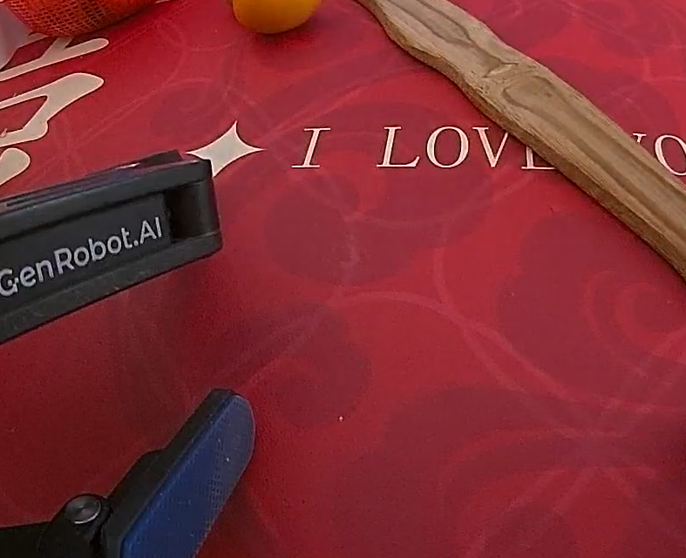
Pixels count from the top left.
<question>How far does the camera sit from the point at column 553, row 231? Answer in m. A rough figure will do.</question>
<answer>It's about 0.13 m away.</answer>
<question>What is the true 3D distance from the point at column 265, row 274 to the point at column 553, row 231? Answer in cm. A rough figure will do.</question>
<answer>That's roughly 8 cm.</answer>
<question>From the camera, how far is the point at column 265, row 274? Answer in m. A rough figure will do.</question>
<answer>It's 0.15 m away.</answer>
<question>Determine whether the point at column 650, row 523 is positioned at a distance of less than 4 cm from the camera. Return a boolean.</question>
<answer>false</answer>
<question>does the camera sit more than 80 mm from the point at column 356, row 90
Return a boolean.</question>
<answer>true</answer>
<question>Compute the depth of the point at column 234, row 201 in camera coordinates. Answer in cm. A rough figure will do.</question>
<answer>The point at column 234, row 201 sits about 16 cm away.</answer>
